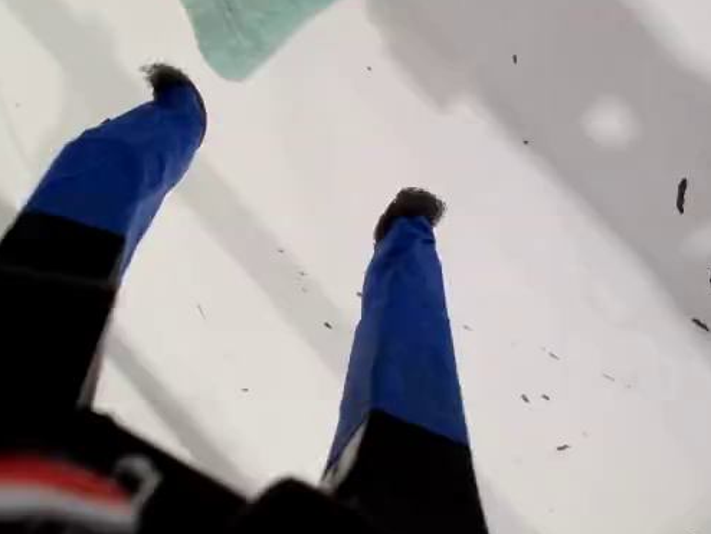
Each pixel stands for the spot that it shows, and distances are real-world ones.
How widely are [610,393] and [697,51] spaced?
0.133 meters

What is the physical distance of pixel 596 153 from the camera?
0.224 m

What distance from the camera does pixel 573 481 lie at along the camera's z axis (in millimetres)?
303

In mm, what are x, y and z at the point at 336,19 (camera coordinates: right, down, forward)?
(-7, -85, 242)

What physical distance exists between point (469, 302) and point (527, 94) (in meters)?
0.089

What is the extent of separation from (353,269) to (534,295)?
0.077 meters

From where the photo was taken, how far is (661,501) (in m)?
0.286

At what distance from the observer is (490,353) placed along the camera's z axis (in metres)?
0.288

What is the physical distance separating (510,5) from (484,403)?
0.166 m

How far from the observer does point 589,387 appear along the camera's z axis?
274 millimetres

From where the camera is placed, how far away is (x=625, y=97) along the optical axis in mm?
211

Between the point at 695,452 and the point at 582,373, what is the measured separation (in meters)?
0.051

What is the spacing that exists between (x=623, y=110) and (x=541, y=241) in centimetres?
5.6

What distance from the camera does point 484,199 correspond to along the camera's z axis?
0.252 m

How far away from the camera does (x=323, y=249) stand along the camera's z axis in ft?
0.991

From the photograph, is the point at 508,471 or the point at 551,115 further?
the point at 508,471

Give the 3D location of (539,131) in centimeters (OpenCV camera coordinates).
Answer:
(6.0, -4.4, 22.9)

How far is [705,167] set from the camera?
0.210 metres

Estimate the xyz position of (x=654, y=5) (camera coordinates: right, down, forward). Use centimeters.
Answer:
(8.3, -7.3, 19.4)

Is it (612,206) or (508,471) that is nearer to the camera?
(612,206)
